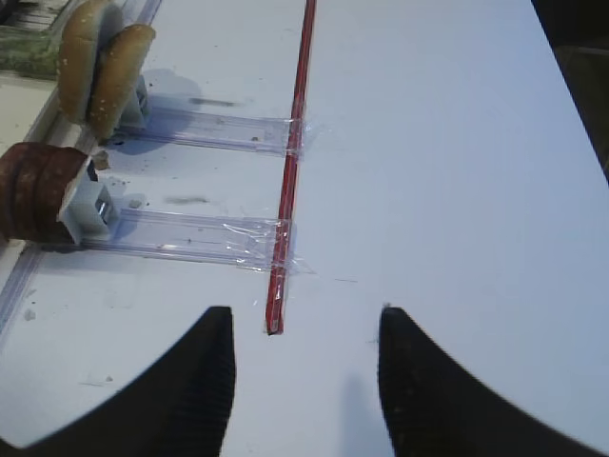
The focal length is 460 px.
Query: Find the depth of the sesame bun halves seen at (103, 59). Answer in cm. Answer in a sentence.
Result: The sesame bun halves seen at (103, 59) have a depth from the camera of 31.8 cm.
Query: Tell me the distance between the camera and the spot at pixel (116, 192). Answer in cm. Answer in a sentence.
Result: Relative to the camera, the spot at pixel (116, 192) sits at a depth of 34.9 cm.
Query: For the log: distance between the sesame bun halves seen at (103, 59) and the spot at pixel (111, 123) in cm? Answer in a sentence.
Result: A string stretched from the sesame bun halves seen at (103, 59) to the spot at pixel (111, 123) would measure 4.3 cm.
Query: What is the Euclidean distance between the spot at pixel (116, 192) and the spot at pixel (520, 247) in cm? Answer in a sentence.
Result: The 3D distance between the spot at pixel (116, 192) and the spot at pixel (520, 247) comes to 30.4 cm.
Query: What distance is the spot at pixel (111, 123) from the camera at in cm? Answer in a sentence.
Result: The camera is separated from the spot at pixel (111, 123) by 33.2 cm.
